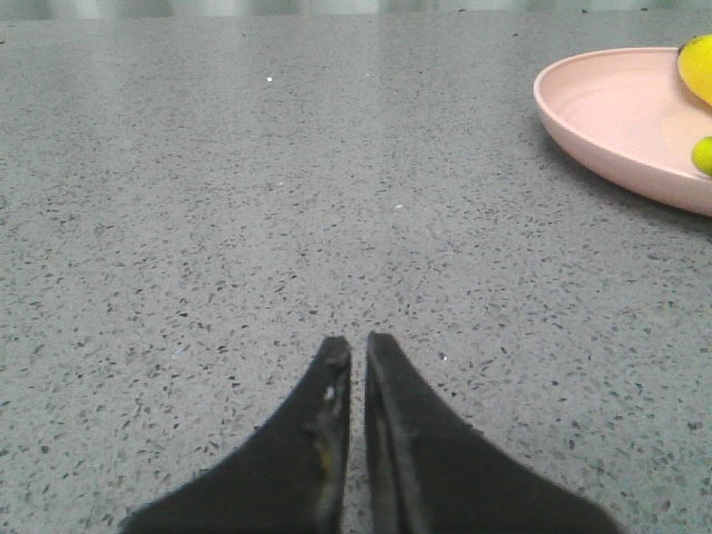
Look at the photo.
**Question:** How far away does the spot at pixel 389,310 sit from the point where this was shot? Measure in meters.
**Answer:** 0.199 m

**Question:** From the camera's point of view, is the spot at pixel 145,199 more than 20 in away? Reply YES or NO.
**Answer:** NO

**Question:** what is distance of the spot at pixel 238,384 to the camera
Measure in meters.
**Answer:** 0.171 m

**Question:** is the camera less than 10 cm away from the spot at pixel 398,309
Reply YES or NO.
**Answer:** NO

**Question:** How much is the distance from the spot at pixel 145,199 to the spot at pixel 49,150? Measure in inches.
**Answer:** 3.7 in

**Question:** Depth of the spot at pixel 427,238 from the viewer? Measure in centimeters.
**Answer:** 23.7 cm

